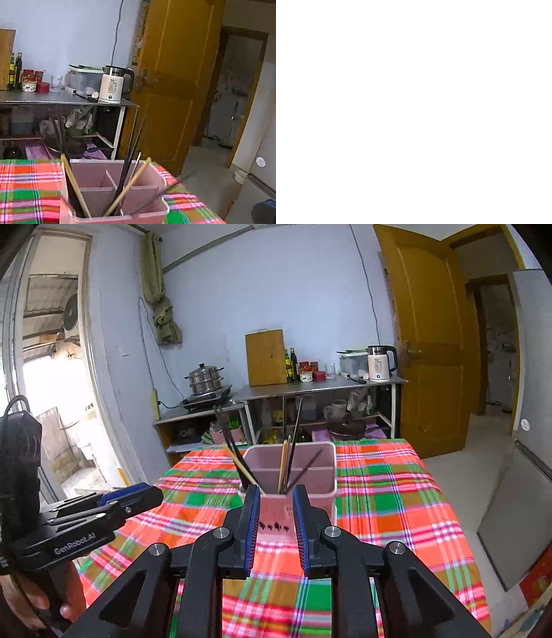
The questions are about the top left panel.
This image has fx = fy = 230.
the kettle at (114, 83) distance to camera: 1.454m
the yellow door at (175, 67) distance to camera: 1.841m
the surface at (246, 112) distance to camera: 2.948m
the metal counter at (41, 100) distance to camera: 1.245m
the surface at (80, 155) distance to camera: 1.472m
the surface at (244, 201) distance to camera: 1.119m
